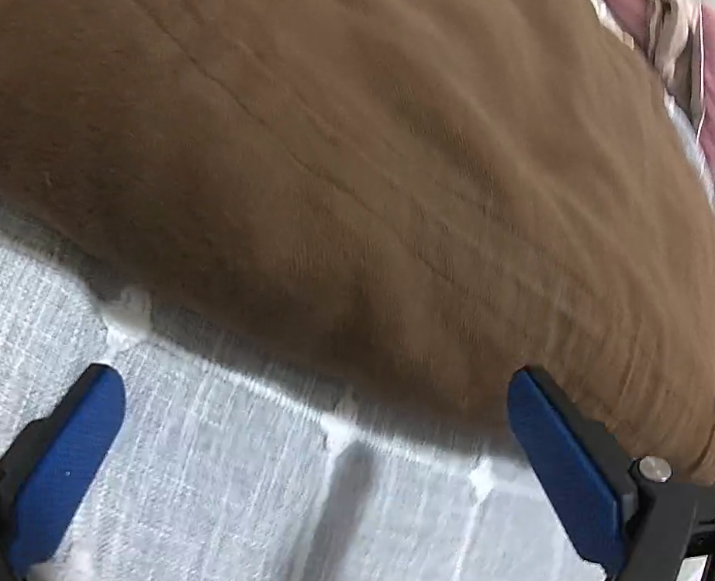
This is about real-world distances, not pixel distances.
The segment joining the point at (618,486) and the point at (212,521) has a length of 10.8 centimeters.
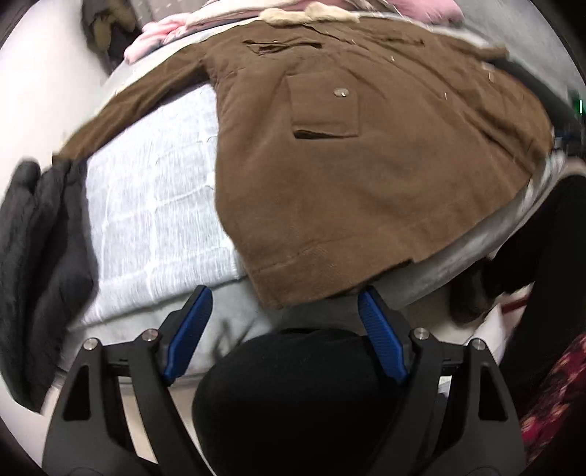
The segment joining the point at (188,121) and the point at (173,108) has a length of 5.5 centimeters.
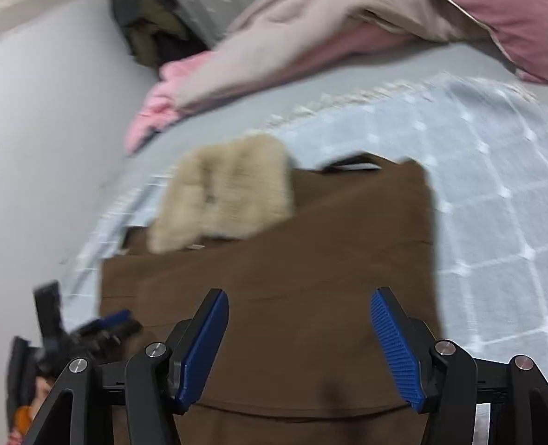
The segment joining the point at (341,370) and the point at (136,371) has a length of 16.8 centimeters.
